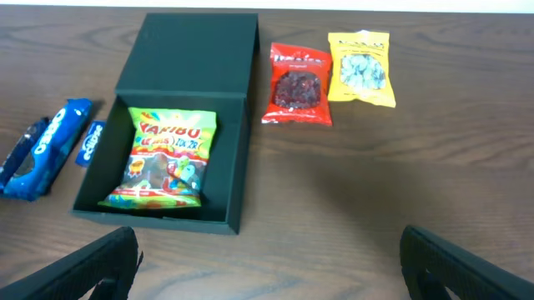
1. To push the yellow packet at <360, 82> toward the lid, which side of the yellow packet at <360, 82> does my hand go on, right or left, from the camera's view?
right
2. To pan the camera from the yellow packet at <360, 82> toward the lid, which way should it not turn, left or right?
right
